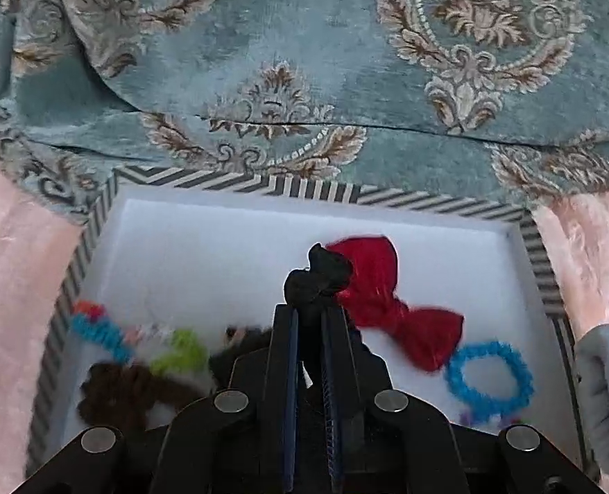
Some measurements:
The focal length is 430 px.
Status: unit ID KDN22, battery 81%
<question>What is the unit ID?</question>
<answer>KDN22</answer>
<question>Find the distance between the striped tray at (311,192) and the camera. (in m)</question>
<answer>~0.307 metres</answer>
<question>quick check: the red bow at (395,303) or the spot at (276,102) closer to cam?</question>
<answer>The red bow at (395,303)</answer>
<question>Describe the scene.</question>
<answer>A black gripper reaches over a white tray with a striped rim, holding something dark and soft. Colourful hair accessories and other small items lie in the tray. Around it are a teal fabric with an ornate floral pattern and some pink fabric.</answer>
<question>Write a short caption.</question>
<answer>A robot gripper picks up a dark, soft item from a tray of colourful accessories.</answer>
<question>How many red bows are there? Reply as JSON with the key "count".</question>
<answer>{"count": 1}</answer>
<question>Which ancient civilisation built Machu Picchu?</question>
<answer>The Inca</answer>
